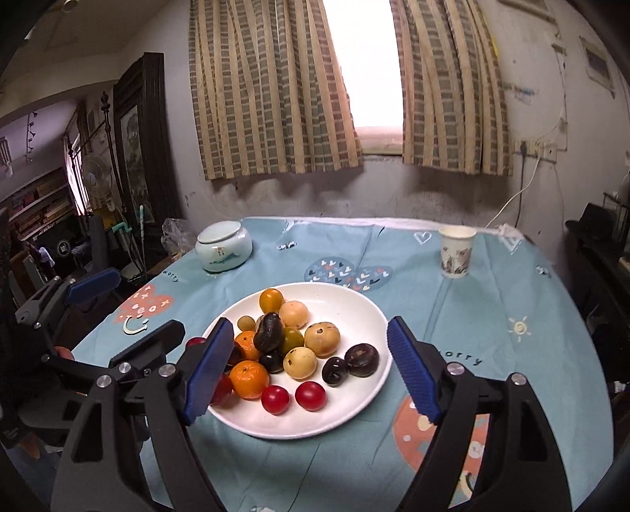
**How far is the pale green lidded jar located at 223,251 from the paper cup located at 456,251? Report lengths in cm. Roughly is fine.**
About 46 centimeters.

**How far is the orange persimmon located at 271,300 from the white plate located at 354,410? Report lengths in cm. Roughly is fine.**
About 21 centimeters.

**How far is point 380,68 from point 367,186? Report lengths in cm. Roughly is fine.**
About 56 centimeters.

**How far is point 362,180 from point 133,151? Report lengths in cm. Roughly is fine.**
About 156 centimeters.

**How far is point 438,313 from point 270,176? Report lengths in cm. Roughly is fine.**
About 110 centimeters.

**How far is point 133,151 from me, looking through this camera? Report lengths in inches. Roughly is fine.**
About 49 inches.

